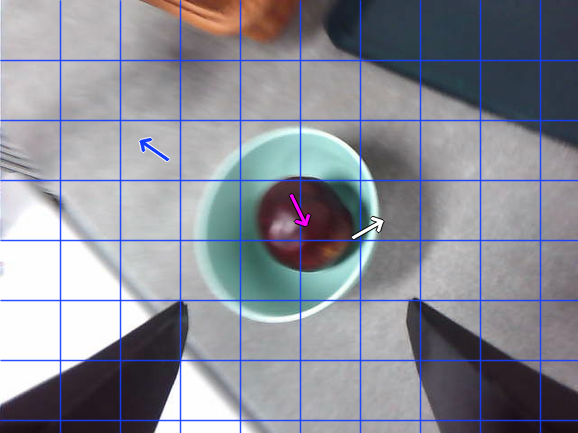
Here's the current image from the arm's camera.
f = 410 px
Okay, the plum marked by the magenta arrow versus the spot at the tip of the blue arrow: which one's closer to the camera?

The plum marked by the magenta arrow, by the look of it.

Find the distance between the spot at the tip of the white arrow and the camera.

Around 10.9 in.

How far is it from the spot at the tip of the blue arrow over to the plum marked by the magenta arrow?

About 9.5 in apart.

